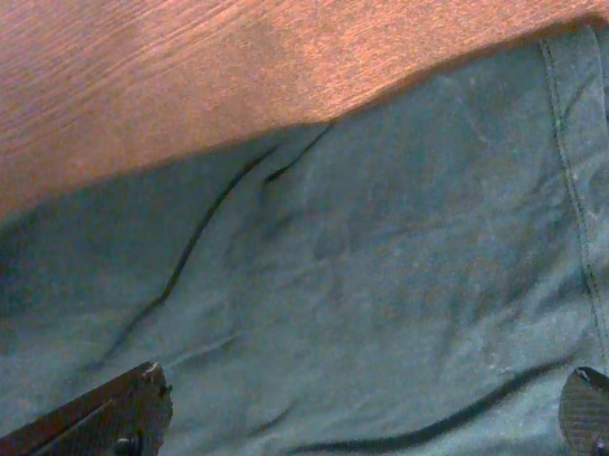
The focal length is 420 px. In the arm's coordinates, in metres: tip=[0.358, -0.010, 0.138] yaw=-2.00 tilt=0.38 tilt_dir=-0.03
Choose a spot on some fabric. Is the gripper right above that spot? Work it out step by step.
Fabric: at (370, 272)
Where the gripper would land: (405, 273)
Offset right in the picture: about -0.021 m
Offset up in the picture: about -0.001 m
Picture right, in the arm's axes = (cos(yaw), sin(yaw)) = (cos(-2.00), sin(-2.00)) = (-0.416, -0.909)
Picture up, in the arm's axes = (-sin(yaw), cos(yaw)) = (0.909, -0.416)
Move = offset right * picture right + offset up * picture up = -0.021 * (-0.416, -0.909) + (-0.001) * (0.909, -0.416) = (0.008, 0.020) m
Goal = tip + move = (0.358, -0.010) + (0.008, 0.020) = (0.366, 0.010) m
Distance to move = sqrt(0.008^2 + 0.020^2) = 0.022 m
Lined up (within 0.02 m)? 0.022 >= 0.02, so no
